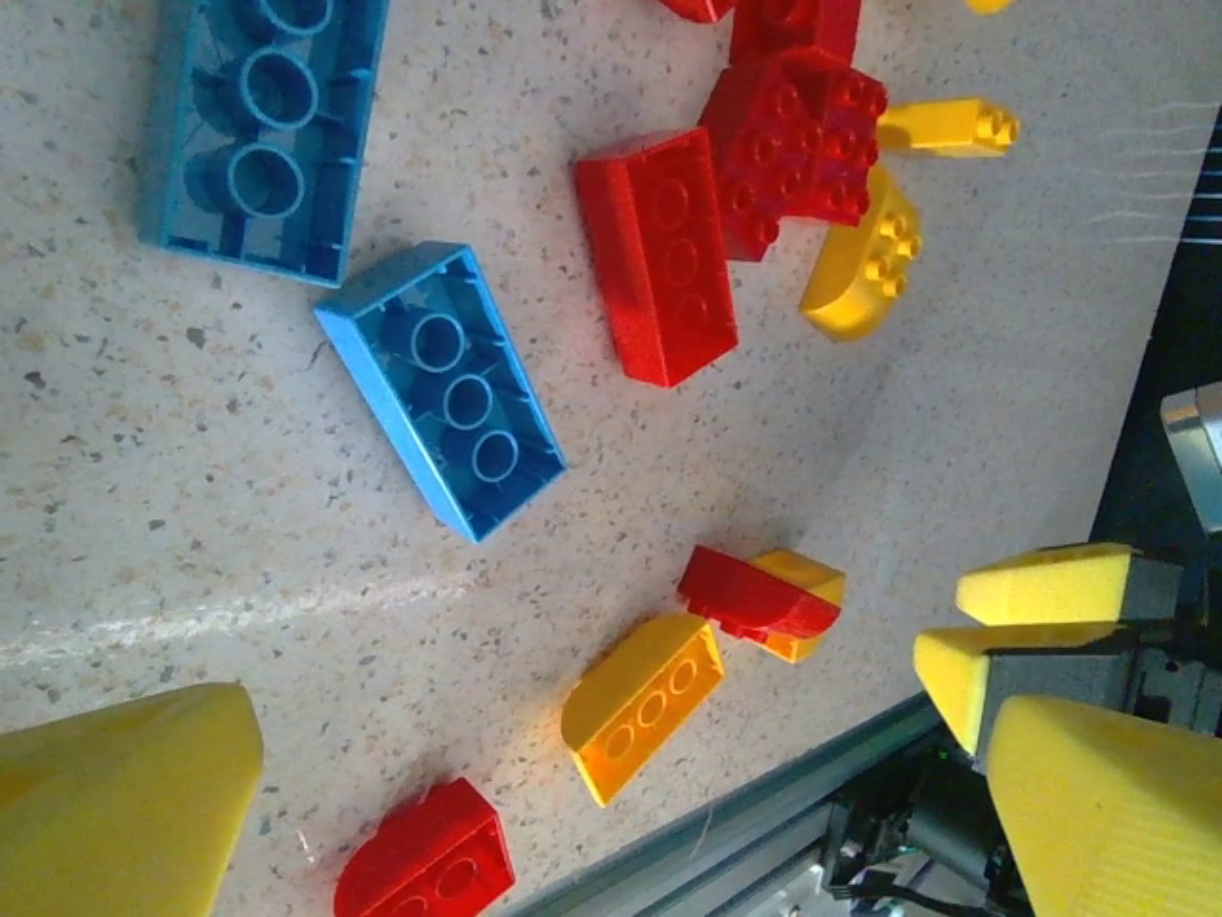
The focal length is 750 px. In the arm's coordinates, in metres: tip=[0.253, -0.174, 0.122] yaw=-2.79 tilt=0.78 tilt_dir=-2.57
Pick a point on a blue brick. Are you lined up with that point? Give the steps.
Blue brick: pixel (413, 325)
Where the gripper would land if lowered straight down: (289, 495)
Gap right in the picture ≈ 0.023 m
Gap up in the picture ≈ 0.039 m
Picture right, in the arm's axes = (cos(yaw), sin(yaw)) = (cos(-2.79), sin(-2.79)) = (-0.939, -0.344)
Picture up, in the arm's axes = (-sin(yaw), cos(yaw)) = (0.344, -0.939)
Move = gap right × picture right + gap up × picture up = 0.023 × (-0.939, -0.344) + 0.039 × (0.344, -0.939) = (-0.008, -0.045) m
Target = tip + move = (0.253, -0.174) + (-0.008, -0.045) = (0.245, -0.219) m
Length of the move = √((-0.008)² + (-0.045)²) = 0.046 m
Lined up (within 0.02 m)? 0.046 ≥ 0.02, so no
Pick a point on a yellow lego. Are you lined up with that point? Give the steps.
Yellow lego: pixel (638, 696)
Where the gripper would land if lowered straight down: (289, 495)
Gap right in the picture ≈ 0.094 m
Gap up in the picture ≈ -0.090 m
Picture right, in the arm's axes = (cos(yaw), sin(yaw)) = (cos(-2.79), sin(-2.79)) = (-0.939, -0.344)
Picture up, in the arm's axes = (-sin(yaw), cos(yaw)) = (0.344, -0.939)
Move = gap right × picture right + gap up × picture up = 0.094 × (-0.939, -0.344) + (-0.090) × (0.344, -0.939) = (-0.119, 0.052) m
Target = tip + move = (0.253, -0.174) + (-0.119, 0.052) = (0.134, -0.122) m
Length of the move = √((-0.119)² + 0.052²) = 0.130 m
Lined up (within 0.02 m)? 0.130 ≥ 0.02, so no
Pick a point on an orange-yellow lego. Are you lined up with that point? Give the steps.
Orange-yellow lego: pixel (957, 128)
Where the gripper would land if lowered straight down: (289, 495)
Gap right in the picture ≈ 0.231 m
Gap up in the picture ≈ 0.090 m
Picture right, in the arm's axes = (cos(yaw), sin(yaw)) = (cos(-2.79), sin(-2.79)) = (-0.939, -0.344)
Picture up, in the arm's axes = (-sin(yaw), cos(yaw)) = (0.344, -0.939)
Move = gap right × picture right + gap up × picture up = 0.231 × (-0.939, -0.344) + 0.090 × (0.344, -0.939) = (-0.186, -0.164) m
Target = tip + move = (0.253, -0.174) + (-0.186, -0.164) = (0.067, -0.338) m
Length of the move = √((-0.186)² + (-0.164)²) = 0.248 m
Lined up (within 0.02 m)? 0.248 ≥ 0.02, so no
